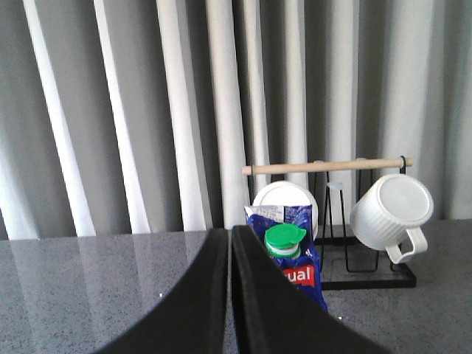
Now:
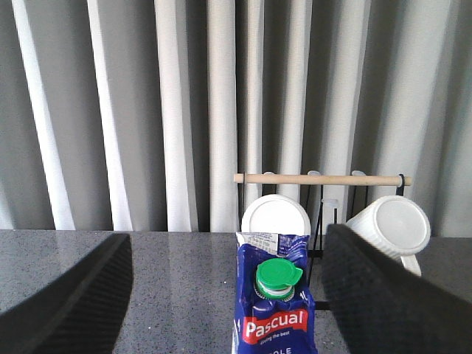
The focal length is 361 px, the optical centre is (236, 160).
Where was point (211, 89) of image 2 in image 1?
[216, 91]
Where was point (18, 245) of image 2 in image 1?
[43, 251]
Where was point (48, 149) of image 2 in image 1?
[68, 158]
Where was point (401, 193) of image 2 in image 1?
[403, 172]
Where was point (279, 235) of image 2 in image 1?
[285, 207]
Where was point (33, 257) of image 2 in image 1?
[58, 260]
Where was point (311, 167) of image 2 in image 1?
[317, 158]
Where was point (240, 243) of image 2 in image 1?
[249, 214]
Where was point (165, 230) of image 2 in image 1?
[181, 230]
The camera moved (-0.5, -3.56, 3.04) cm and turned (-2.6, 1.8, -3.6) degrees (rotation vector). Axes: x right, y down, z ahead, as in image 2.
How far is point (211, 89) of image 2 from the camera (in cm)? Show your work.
Match in image 1: (216, 91)
Lens distortion: small
Without the rotation = (216, 91) rotated by (2.6, -1.8, 3.6) degrees = (209, 72)
Parallax in y = 72 − 89 = -17 px
Pixels from centre = 72 − 160 = -88 px
Depth = (focal length × move down − pixels from centre × move ahead) ÷ parallax = (361 × (-3.56) − (-88) × 3.04) ÷ (-17) = (-1285.16 − (-267.52)) ÷ (-17) = -1017.64 ÷ (-17) = 59.9 cm
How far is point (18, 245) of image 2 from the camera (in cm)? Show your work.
Match in image 1: (43, 251)
Lens distortion: small
Without the rotation = (43, 251) rotated by (2.6, -1.8, 3.6) degrees = (25, 223)
Parallax in y = 223 − 245 = -22 px
Pixels from centre = 223 − 160 = 63 px
Depth = (focal length × move down − pixels from centre × move ahead) ÷ parallax = (361 × (-3.56) − 63 × 3.04) ÷ (-22) = (-1285.16 − 191.52) ÷ (-22) = -1476.68 ÷ (-22) = 67.1 cm
